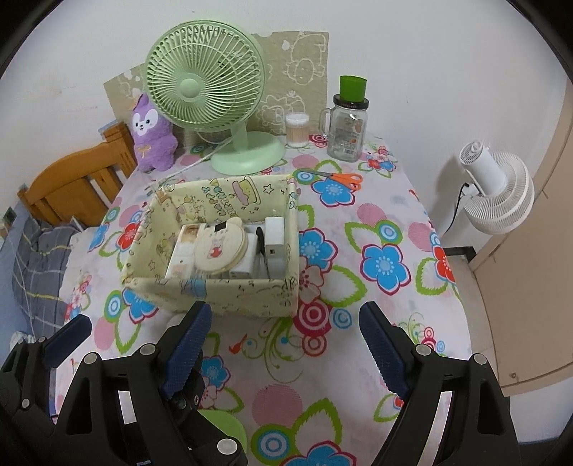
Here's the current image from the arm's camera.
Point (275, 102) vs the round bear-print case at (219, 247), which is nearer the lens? the round bear-print case at (219, 247)
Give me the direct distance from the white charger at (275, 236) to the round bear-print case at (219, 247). approx. 3 inches
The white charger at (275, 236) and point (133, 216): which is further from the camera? point (133, 216)
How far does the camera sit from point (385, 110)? approx. 18 inches
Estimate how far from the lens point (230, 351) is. approx. 10 inches
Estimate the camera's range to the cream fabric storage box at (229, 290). approx. 7 inches
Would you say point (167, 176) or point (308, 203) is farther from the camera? point (167, 176)
